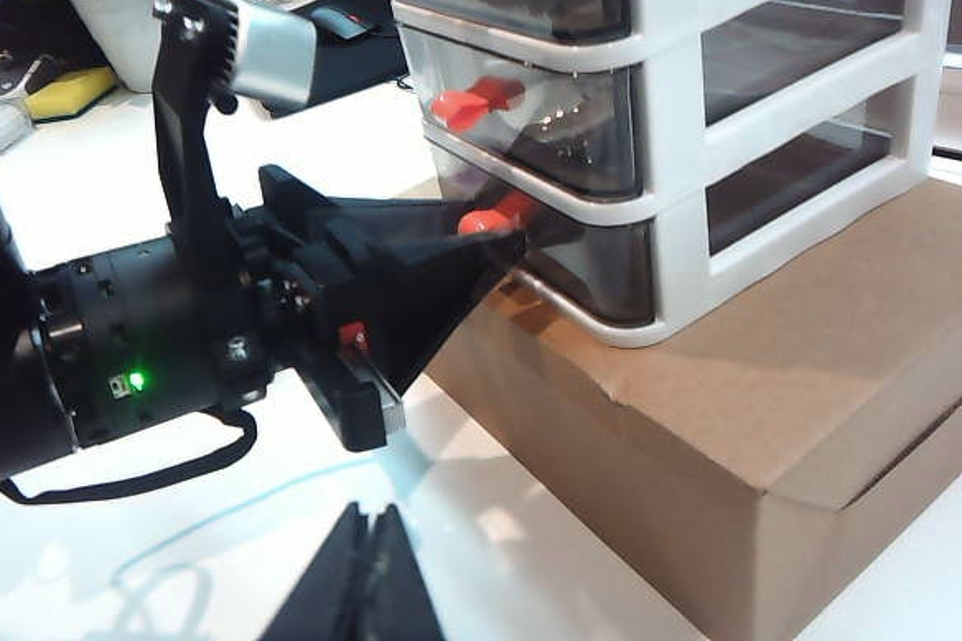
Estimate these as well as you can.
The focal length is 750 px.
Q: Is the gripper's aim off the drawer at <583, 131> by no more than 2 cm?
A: No
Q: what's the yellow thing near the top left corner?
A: looks like a sponge
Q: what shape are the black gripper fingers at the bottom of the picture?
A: they're long wedges that narrow toward the tips.
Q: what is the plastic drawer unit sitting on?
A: a cardboard box
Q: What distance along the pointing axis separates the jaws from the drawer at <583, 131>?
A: About 14.9 cm
